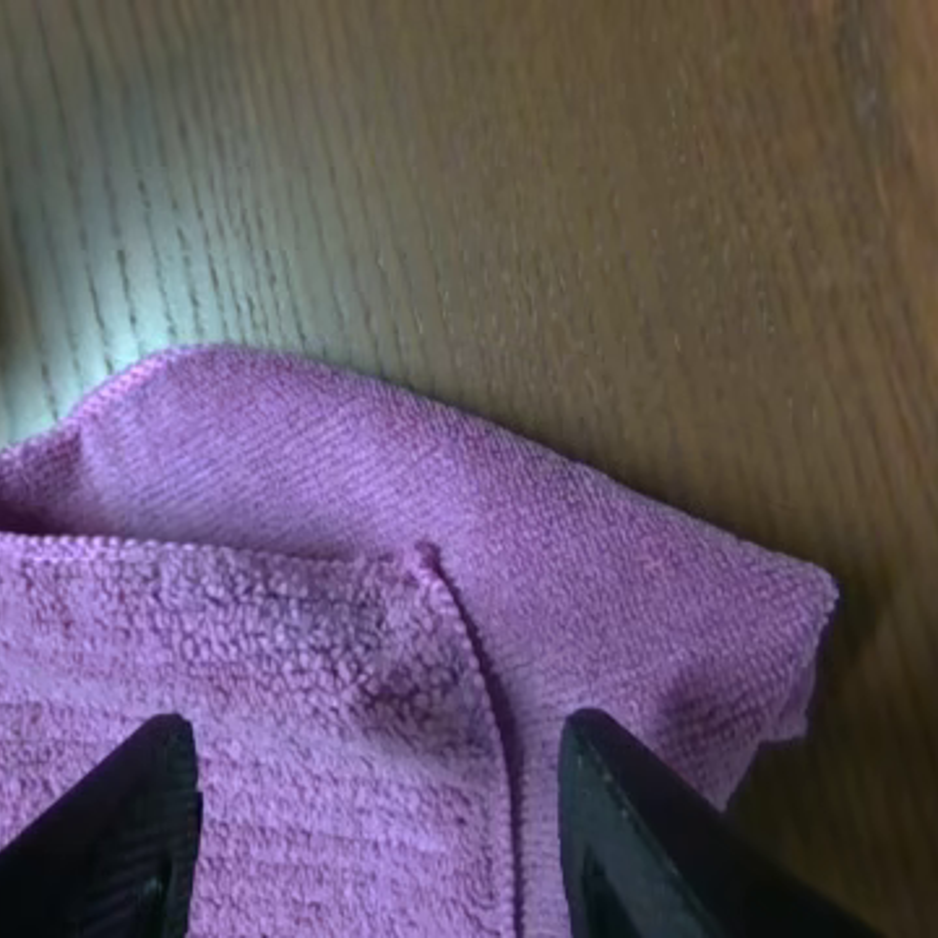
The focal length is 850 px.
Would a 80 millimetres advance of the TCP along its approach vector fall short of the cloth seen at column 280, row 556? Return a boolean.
False
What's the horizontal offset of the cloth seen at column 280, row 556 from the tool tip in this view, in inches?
Left 0.6 inches
